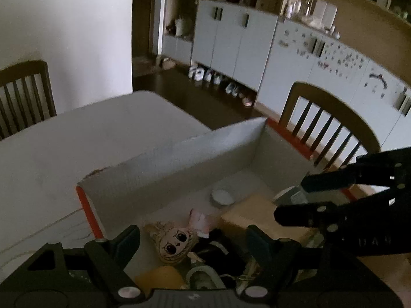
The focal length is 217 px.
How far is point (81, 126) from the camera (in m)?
0.410
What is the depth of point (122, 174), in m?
0.217
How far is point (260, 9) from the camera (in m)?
1.425
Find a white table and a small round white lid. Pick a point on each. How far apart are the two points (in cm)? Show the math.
White table: pixel (51, 157), depth ≈ 34.3 cm
Small round white lid: pixel (221, 197), depth ≈ 32.7 cm
Offset across the image ≈ 31.8 cm
Depth offset = 34.3 - 32.7 = 1.6 cm
Straight-line distance = √(offset across the image² + depth offset²) = √(31.8² + 1.6²) = 31.8 cm
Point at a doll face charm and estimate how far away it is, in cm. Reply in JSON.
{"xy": [174, 243], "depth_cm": 22.5}
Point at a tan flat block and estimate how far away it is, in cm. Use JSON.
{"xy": [256, 215], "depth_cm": 24.7}
